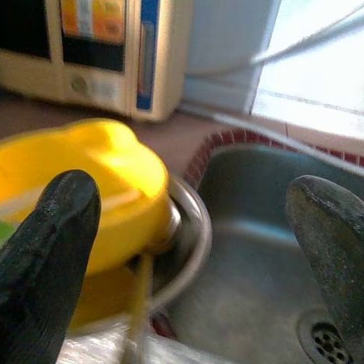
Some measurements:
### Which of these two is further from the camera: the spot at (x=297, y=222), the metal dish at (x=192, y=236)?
The metal dish at (x=192, y=236)

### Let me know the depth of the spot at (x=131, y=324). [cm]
13.3 cm

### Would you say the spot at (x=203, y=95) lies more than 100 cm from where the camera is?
No

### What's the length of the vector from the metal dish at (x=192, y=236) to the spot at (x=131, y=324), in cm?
7.3 cm

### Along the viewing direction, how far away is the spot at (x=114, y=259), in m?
0.161 m

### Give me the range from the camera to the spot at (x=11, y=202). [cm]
15.4 cm

